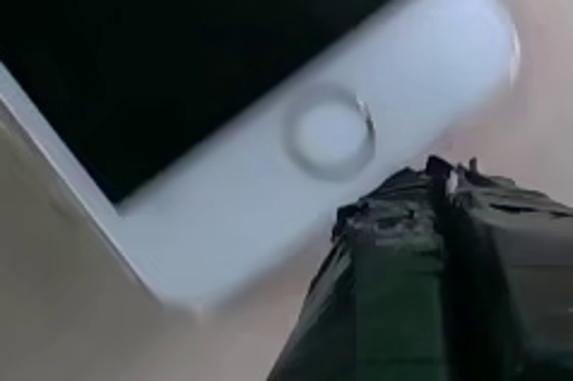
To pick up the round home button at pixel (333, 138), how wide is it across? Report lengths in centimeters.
1.0 centimeters
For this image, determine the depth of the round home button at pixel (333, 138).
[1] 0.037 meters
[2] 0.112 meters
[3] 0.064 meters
[2] 0.112 meters
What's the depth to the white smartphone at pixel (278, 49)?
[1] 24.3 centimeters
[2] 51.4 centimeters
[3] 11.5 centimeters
[3] 11.5 centimeters
